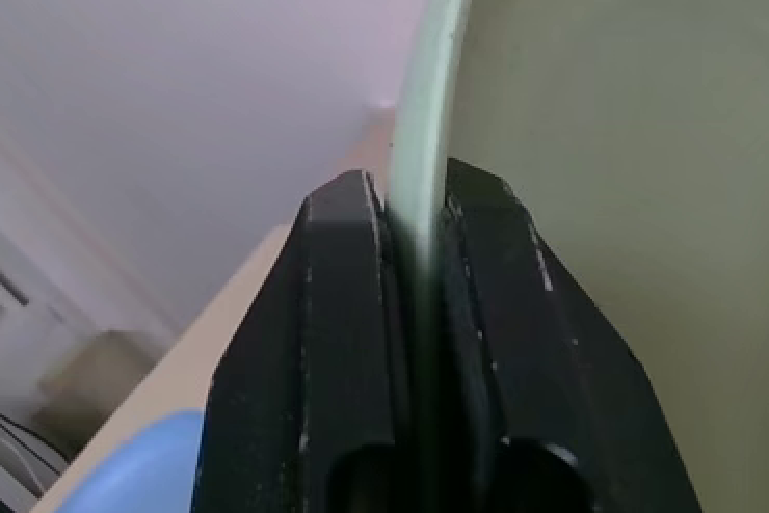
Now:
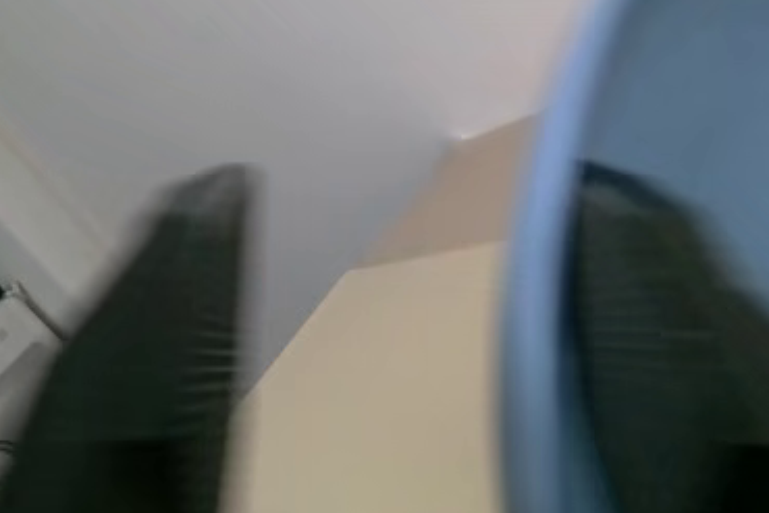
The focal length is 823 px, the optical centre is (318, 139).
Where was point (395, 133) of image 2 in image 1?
[324, 104]
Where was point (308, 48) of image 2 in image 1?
[242, 24]
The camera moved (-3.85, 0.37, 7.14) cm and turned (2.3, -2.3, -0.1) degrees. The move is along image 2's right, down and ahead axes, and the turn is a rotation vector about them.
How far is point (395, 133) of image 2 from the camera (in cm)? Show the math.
In image 1: (324, 104)
Lens distortion: small
With the camera's turn undone = (324, 104) rotated by (-2.3, 2.3, 0.1) degrees = (357, 137)
Disparity in x = 357 − 395 = -38 px
Pixels from centre = 357 − 318 = 39 px
Depth = (focal length × move right − pixels from centre × move ahead) / disparity = (823 × (-3.85) − 39 × 7.14) / (-38) = (-3168.55 − 278.46) / (-38) = -3447.01 / (-38) = 90.7 cm
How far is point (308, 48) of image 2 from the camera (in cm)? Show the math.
In image 1: (242, 24)
Lens distortion: small
With the camera's turn undone = (242, 24) rotated by (-2.3, 2.3, 0.1) degrees = (276, 58)
Disparity in x = 276 − 308 = -32 px
Pixels from centre = 276 − 318 = -42 px
Depth = (focal length × move right − pixels from centre × move ahead) / disparity = (823 × (-3.85) − (-42) × 7.14) / (-32) = (-3168.55 − (-299.88)) / (-32) = -2868.67 / (-32) = 89.6 cm
